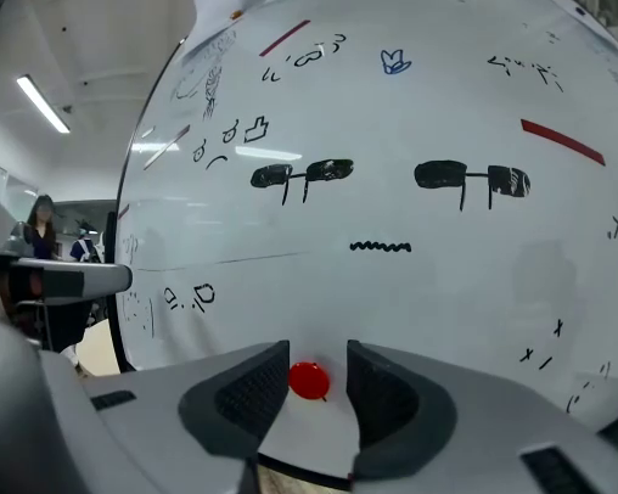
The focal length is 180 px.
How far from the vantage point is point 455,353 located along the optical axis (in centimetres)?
8.0

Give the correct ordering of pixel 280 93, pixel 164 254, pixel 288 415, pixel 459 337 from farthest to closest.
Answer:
1. pixel 164 254
2. pixel 280 93
3. pixel 288 415
4. pixel 459 337

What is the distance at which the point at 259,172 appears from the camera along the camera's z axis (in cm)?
13.9

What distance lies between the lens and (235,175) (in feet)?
0.489

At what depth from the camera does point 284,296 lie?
0.406 ft

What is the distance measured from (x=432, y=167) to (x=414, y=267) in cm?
6.2

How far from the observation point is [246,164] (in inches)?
5.73

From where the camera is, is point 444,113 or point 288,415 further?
point 288,415

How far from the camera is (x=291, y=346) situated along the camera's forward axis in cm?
12.0

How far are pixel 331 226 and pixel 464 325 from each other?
10.1 centimetres

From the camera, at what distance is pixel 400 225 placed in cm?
9.9

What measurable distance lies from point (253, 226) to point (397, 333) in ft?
0.403

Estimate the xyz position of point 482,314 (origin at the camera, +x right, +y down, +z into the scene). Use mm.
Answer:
(100, 39, 77)

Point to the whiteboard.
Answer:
(455, 303)

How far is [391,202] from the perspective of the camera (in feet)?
0.333

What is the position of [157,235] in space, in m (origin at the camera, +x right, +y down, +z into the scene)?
(-0.190, -0.015, 0.196)

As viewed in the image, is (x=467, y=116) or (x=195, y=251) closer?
(x=467, y=116)

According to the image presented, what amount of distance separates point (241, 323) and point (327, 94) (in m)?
0.196
